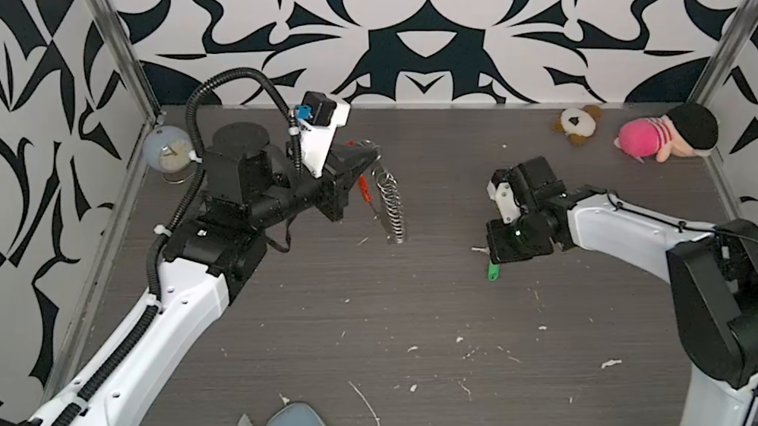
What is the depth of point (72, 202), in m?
1.00
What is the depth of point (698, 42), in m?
1.17
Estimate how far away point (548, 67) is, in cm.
122.9
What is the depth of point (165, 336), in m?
0.48
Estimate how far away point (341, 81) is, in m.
1.24
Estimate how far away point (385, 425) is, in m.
0.83
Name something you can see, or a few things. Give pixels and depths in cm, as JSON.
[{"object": "pink doll black hair", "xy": [688, 129], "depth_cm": 112.0}, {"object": "brown white plush dog", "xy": [577, 125], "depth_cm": 118.3}]
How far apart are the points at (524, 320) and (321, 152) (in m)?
0.48
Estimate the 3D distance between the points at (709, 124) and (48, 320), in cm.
122.7
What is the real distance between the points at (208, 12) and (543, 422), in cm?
92.4
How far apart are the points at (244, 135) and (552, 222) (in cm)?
39.6
